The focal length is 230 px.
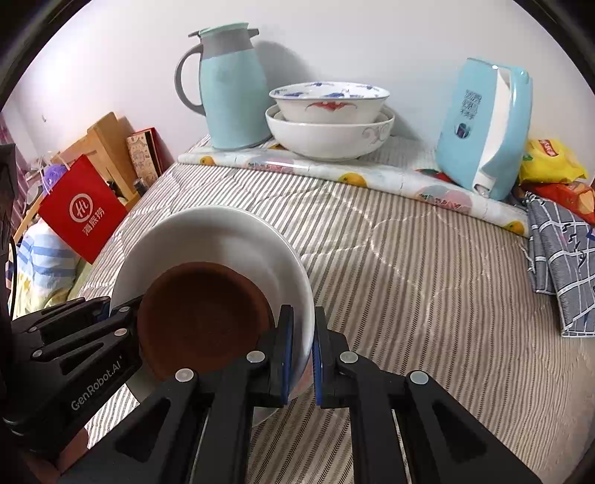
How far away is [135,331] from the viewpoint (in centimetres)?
9.1

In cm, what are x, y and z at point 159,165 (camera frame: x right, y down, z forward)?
(-48.5, -30.1, 62.4)

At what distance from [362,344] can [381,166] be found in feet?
0.763

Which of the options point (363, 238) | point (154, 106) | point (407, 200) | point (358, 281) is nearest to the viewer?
point (358, 281)

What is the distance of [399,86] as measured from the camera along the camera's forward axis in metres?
0.302

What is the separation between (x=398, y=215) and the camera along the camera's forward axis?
0.259 metres

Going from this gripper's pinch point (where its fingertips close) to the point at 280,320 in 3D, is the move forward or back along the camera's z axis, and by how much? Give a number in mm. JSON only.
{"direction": "back", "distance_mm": 28}

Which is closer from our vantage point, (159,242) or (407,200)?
(159,242)

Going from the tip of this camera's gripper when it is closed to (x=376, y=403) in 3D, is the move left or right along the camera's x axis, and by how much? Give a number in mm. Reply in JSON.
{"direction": "right", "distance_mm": 21}

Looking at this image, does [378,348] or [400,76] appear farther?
[400,76]

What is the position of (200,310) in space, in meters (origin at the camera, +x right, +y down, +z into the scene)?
(-0.056, 0.031, 0.114)

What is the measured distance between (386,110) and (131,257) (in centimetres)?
37.8

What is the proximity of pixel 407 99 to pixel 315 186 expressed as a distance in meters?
0.258

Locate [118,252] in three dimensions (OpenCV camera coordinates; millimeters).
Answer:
(-289, -1, 275)

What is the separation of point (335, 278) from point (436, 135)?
14.24 inches

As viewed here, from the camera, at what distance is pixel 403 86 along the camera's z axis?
0.300 meters

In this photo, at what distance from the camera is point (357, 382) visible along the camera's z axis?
0.065m

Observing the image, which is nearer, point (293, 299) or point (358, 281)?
point (293, 299)

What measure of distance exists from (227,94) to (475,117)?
37.1 cm

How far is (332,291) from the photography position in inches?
8.38

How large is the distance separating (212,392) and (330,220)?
8.97 inches

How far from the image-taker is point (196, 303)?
4.49 inches

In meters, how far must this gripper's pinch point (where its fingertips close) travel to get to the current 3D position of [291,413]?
0.096

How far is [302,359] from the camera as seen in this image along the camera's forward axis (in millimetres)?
93

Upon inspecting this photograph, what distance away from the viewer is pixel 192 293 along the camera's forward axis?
0.114 metres

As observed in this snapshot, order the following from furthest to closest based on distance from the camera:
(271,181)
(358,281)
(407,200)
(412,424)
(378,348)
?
(271,181) > (407,200) > (358,281) > (378,348) > (412,424)

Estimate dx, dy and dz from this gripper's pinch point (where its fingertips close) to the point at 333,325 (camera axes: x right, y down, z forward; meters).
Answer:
(0.026, 0.027, 0.066)
